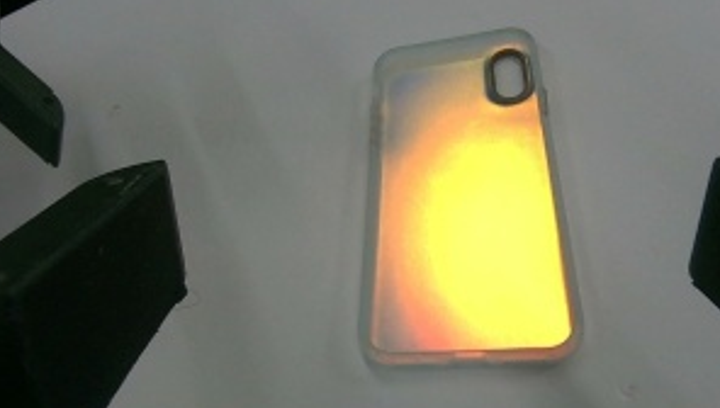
Q: Let me know the depth of the surface at (495, 3). Spell it out.
A: twenty-six centimetres
Q: Do you see a phone case anywhere? (yes/no)
A: yes
Q: What's the camera depth reading for the surface at (115, 151)? Spell it out.
A: twenty-seven centimetres
